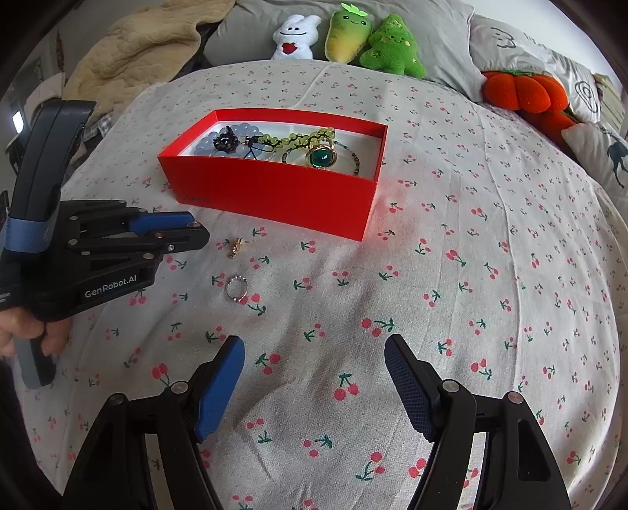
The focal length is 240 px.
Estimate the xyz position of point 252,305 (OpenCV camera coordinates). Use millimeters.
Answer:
(-39, 18, 147)

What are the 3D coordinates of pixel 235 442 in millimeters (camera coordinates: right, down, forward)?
(-40, 83, 96)

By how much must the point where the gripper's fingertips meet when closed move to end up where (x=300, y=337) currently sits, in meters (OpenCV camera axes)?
(-0.010, -0.001, 0.007)

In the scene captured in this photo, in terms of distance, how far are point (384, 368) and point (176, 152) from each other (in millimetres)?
235

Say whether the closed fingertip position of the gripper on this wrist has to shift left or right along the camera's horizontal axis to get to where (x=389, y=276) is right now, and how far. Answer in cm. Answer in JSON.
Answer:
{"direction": "right", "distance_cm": 4.8}

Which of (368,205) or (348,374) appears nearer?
(348,374)

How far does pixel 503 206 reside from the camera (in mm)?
198

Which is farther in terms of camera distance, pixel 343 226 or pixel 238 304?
pixel 343 226

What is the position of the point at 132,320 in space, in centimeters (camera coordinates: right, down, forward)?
(-13.0, 3.1, 13.3)

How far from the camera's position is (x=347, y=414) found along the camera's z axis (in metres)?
0.107

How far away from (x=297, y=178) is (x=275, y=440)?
0.150 meters

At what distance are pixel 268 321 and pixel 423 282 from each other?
0.104 metres

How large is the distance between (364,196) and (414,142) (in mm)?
186

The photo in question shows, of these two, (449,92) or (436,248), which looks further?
(449,92)

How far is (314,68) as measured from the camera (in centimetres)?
33.3

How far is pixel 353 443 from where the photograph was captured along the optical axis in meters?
0.098

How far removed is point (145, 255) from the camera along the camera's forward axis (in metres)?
0.112

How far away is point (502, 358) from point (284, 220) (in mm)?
191

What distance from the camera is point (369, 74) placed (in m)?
0.315

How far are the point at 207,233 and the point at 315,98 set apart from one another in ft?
0.966

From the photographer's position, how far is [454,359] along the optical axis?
0.412 ft

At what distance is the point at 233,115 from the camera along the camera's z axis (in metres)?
0.198

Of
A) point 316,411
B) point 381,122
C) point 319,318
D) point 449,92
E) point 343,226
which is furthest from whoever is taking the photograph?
point 449,92

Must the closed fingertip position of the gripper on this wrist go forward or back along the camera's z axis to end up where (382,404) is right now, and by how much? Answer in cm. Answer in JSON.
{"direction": "back", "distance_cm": 1.8}

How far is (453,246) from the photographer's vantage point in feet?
0.561

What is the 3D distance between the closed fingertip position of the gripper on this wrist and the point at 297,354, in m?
0.013

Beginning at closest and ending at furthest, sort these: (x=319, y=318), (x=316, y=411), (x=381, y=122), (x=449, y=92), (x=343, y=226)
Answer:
(x=316, y=411) → (x=319, y=318) → (x=343, y=226) → (x=381, y=122) → (x=449, y=92)
